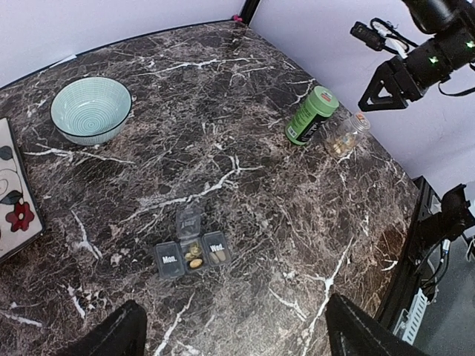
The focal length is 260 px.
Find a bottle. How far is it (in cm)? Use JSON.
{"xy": [320, 104], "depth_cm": 37.1}
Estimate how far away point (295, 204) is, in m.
0.385
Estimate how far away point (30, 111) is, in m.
0.308
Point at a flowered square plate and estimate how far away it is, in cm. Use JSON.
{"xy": [22, 225], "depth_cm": 22.5}
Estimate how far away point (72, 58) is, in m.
0.386
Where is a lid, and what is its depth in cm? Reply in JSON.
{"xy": [168, 259], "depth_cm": 26.3}
